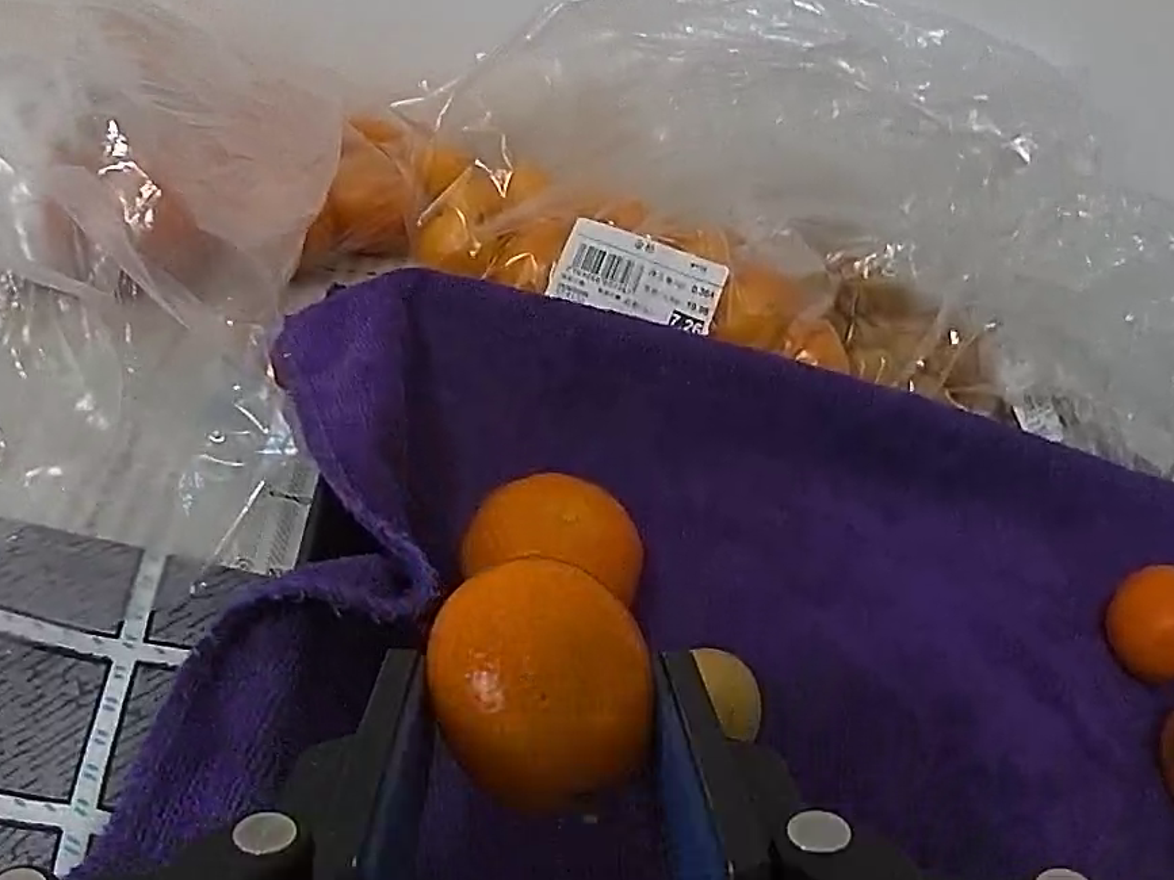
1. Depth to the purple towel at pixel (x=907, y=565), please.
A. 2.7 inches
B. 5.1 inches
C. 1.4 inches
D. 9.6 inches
D. 9.6 inches
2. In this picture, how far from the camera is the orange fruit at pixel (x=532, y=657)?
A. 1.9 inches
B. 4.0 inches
B. 4.0 inches
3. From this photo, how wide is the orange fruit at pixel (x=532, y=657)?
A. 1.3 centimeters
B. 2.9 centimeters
B. 2.9 centimeters
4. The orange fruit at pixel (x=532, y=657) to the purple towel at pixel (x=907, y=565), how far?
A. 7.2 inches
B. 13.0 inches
A. 7.2 inches
